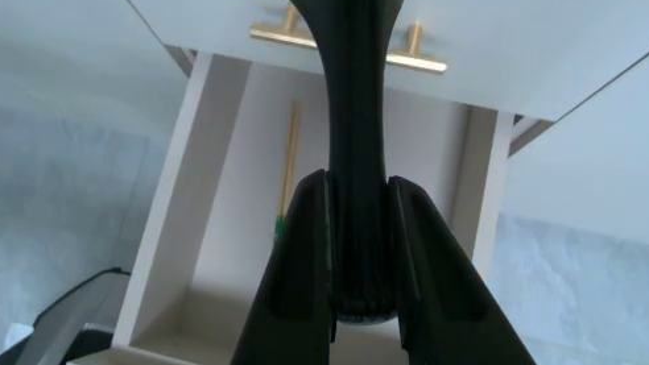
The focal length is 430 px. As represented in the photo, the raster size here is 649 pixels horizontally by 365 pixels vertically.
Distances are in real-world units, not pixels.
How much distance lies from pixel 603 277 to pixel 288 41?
0.90m

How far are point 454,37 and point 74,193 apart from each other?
0.98m

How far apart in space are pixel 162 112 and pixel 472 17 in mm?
554

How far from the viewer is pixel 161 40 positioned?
44.8 centimetres

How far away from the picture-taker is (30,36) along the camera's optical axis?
1.714 ft

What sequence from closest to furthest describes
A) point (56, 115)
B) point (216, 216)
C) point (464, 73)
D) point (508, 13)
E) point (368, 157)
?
point (368, 157) < point (508, 13) < point (464, 73) < point (216, 216) < point (56, 115)

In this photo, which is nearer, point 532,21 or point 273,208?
point 532,21

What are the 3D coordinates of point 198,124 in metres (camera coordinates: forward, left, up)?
(0.493, 0.143, 0.066)

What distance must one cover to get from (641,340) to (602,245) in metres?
0.21

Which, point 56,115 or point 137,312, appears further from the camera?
point 56,115

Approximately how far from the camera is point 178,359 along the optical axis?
43.3 cm

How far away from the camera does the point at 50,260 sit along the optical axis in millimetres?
1000

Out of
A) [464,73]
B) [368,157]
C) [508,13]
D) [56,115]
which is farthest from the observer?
[56,115]

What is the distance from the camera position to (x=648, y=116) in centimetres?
40.2

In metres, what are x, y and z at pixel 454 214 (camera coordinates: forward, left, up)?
(0.555, -0.168, -0.041)

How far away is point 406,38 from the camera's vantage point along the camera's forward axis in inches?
13.85

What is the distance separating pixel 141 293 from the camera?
439 mm

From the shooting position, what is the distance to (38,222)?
39.88 inches

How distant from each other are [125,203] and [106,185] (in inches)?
2.61

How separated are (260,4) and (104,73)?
349mm

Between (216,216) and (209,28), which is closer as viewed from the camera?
(209,28)

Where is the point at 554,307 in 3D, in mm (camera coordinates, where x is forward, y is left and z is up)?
(906, -494, -269)

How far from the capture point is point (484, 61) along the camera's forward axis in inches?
14.34
